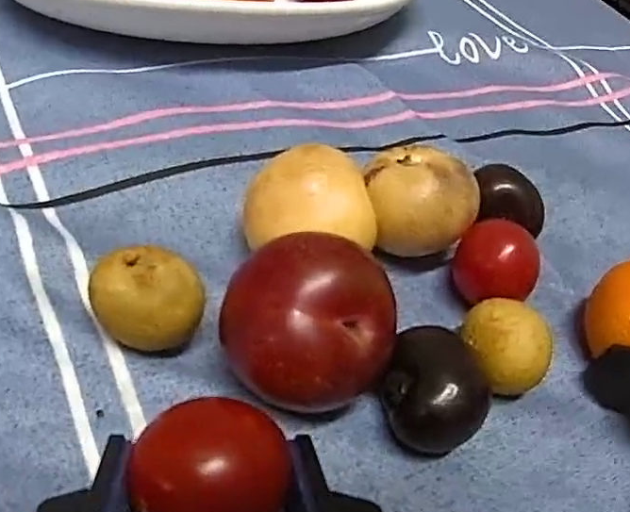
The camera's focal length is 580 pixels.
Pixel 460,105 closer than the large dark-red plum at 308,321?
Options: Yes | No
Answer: No
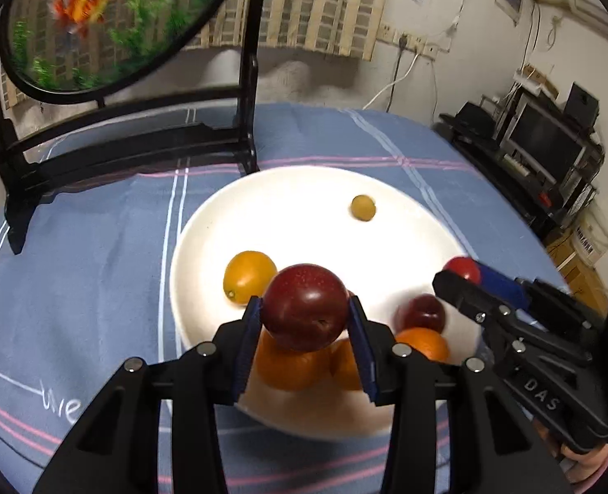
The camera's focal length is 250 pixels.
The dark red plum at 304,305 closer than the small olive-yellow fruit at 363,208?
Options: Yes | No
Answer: Yes
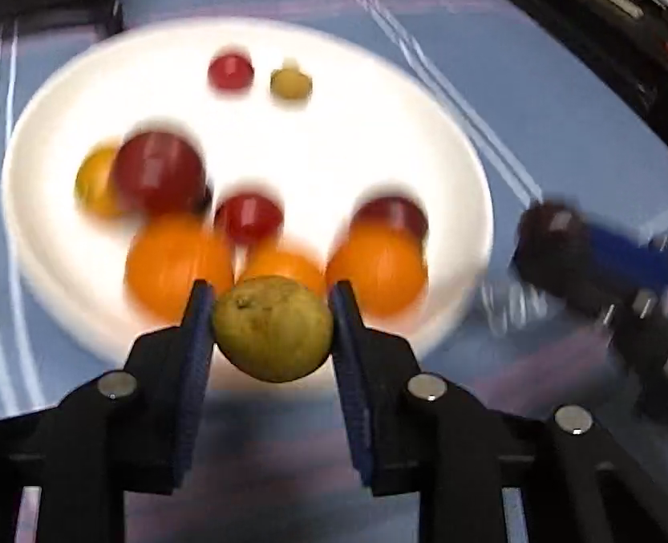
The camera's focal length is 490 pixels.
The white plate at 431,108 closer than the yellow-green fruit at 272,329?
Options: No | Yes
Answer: No
